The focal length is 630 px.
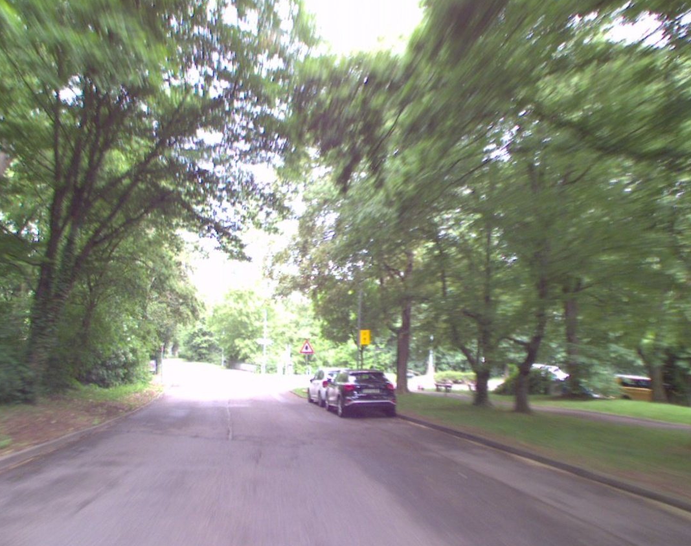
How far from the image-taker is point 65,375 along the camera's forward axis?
22908 millimetres

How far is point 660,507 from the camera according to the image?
22.0 ft

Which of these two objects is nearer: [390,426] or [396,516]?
[396,516]

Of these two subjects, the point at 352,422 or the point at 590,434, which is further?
the point at 352,422

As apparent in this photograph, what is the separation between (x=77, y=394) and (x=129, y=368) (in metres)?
10.5

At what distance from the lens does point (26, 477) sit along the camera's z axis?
8464 millimetres

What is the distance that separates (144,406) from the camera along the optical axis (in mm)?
23556

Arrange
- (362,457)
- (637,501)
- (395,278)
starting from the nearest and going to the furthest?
(637,501) < (362,457) < (395,278)

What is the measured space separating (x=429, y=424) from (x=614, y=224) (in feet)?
21.0

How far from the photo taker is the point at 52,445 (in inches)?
447

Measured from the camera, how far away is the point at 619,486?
310 inches

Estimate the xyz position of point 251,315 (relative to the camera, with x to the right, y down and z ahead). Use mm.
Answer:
(-11498, 5211, 74056)

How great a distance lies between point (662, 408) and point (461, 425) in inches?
450

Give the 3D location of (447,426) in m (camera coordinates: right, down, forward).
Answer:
(2.41, 3.74, 15.24)

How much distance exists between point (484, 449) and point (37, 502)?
8.03 m

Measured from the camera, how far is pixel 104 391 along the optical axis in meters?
25.8

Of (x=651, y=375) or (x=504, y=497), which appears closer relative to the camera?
(x=504, y=497)

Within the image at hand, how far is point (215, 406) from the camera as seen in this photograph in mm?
23628

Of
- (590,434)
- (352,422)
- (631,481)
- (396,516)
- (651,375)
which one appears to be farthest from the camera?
(651,375)

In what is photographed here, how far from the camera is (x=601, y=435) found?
13.8 metres

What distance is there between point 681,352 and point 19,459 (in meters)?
38.4

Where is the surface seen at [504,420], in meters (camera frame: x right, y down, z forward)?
(4.27, 4.03, 17.18)

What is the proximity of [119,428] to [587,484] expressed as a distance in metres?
12.1
